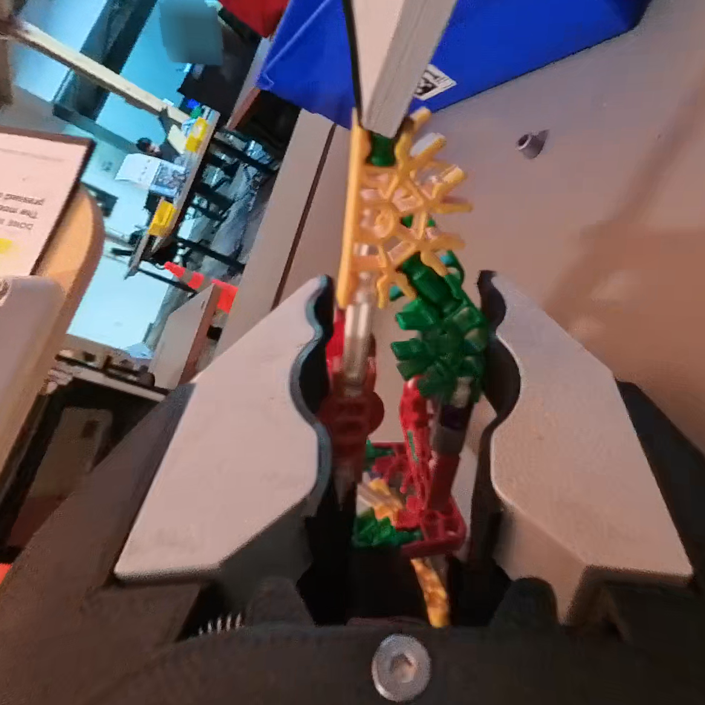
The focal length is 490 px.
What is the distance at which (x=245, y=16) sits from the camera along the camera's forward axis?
7.510 feet

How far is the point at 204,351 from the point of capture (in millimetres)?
3904

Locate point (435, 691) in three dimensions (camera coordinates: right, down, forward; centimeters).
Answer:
(0.9, 3.3, 4.9)

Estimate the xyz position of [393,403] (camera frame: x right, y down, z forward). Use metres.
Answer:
(0.024, 0.027, 0.260)

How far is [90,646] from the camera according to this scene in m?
0.060

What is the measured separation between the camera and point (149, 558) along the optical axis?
0.068 metres

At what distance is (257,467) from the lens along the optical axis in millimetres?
79

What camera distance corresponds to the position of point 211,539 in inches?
2.72

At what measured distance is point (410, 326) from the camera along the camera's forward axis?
4.23 inches

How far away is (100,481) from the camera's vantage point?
0.079 meters

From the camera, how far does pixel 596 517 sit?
6.6 centimetres

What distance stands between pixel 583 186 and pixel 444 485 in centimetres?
14.3

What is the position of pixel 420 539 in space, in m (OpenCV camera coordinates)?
(0.020, 0.050, 0.133)
